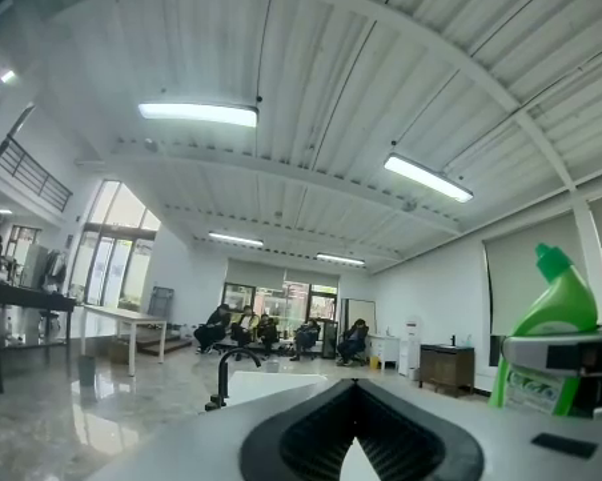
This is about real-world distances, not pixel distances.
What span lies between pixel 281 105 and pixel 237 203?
7.612ft

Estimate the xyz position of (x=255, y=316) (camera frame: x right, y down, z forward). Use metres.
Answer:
(-1.215, 1.868, 4.914)

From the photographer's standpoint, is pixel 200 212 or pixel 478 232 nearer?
pixel 478 232

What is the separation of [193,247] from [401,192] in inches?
208.23

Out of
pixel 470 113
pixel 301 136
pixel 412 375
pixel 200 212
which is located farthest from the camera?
pixel 200 212

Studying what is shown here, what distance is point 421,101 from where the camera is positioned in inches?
60.16

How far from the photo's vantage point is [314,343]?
498.6 cm

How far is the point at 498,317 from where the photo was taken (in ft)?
6.712

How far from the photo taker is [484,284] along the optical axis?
7.989 ft

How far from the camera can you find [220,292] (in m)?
5.205

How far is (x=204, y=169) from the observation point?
315.0cm

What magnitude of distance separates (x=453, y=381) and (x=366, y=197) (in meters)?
3.133

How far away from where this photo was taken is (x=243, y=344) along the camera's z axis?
173.16 inches

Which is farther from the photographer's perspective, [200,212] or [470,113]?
[200,212]

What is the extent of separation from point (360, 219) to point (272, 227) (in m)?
1.993

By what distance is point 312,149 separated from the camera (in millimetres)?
2461

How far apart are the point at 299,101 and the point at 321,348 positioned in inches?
214.95

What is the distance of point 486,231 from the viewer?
8.555 ft

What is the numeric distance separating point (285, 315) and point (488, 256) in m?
4.736

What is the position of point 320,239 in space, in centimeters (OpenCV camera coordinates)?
(44.5, -3.7, 475.0)

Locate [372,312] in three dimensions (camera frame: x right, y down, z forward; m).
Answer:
(2.039, 2.094, 5.334)

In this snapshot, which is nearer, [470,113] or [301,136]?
[470,113]

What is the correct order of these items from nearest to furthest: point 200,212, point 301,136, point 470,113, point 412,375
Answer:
point 470,113 < point 301,136 < point 412,375 < point 200,212
